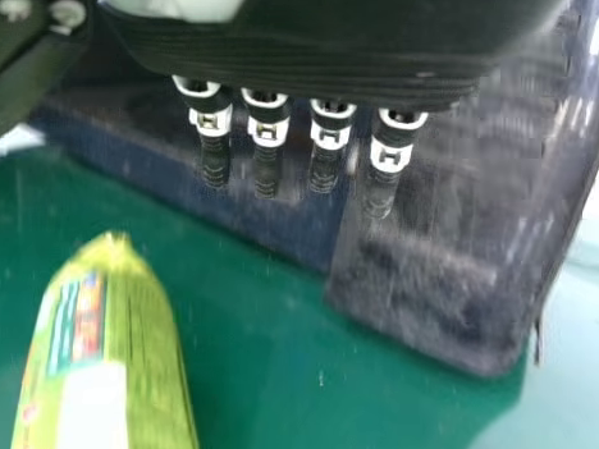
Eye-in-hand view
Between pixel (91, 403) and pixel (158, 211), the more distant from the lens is pixel (158, 211).
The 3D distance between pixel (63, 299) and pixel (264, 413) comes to 9.7 centimetres.
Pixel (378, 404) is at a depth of 21.6 centimetres.
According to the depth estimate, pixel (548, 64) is 17.0 centimetres from the camera.
